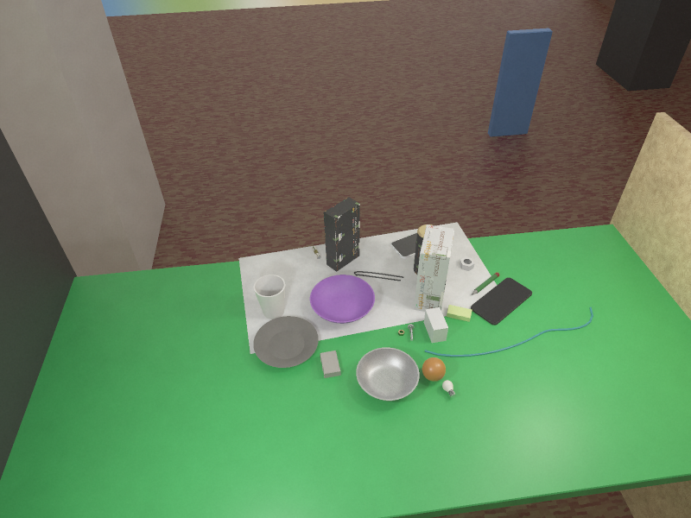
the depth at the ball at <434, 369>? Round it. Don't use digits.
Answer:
Three feet
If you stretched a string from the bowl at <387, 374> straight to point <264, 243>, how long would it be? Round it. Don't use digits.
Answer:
Five feet
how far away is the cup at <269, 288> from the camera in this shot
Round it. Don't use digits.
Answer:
Four feet
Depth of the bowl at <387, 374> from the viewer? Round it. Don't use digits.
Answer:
Four feet
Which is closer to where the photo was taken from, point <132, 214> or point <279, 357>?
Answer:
Point <279, 357>
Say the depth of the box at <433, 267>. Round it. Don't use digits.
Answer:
Four feet
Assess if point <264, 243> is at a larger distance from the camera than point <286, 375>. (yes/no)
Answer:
Yes
